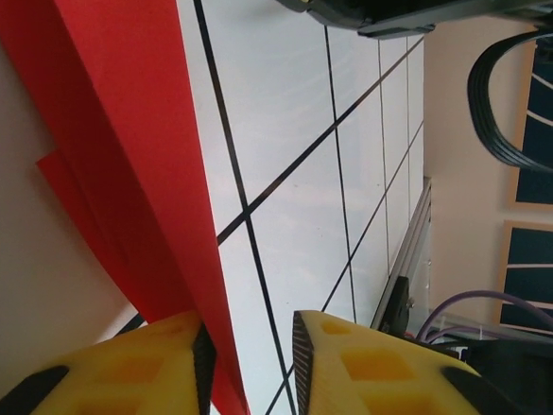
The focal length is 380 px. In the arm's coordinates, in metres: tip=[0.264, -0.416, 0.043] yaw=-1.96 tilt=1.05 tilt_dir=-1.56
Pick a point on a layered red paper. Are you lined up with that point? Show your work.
Layered red paper: at (87, 29)
Where the gripper would land if lowered straight down: (159, 298)
Error right in the image ≈ -0.029 m
Error up in the image ≈ 0.068 m
Image right, in the arm's axes = (cos(yaw), sin(yaw)) = (cos(-1.96), sin(-1.96)) = (-0.379, -0.925)
Image up, in the arm's axes = (-sin(yaw), cos(yaw)) = (0.925, -0.379)
Move = error right · image right + error up · image up = -0.029 · (-0.379, -0.925) + 0.068 · (0.925, -0.379) = (0.074, 0.001) m
Goal = tip + move = (0.264, -0.416) + (0.074, 0.001) = (0.338, -0.415) m
Distance to move = √(0.074² + 0.001²) = 0.074 m
Lined up (within 0.02 m)? 0.074 ≥ 0.02, so no
